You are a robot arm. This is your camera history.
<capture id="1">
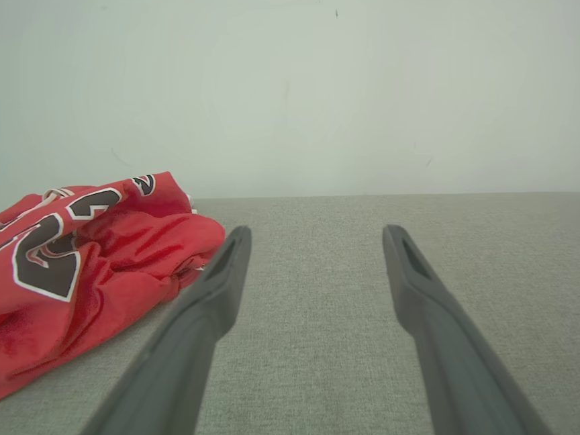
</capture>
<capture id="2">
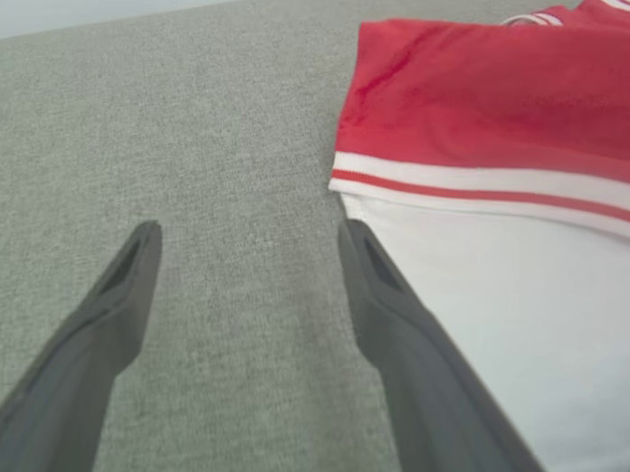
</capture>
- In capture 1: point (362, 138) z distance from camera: 60 cm
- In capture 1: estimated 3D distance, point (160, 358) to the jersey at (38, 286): 19 cm
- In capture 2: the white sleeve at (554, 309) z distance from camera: 14 cm
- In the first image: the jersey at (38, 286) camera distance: 20 cm
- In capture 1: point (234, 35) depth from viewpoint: 54 cm
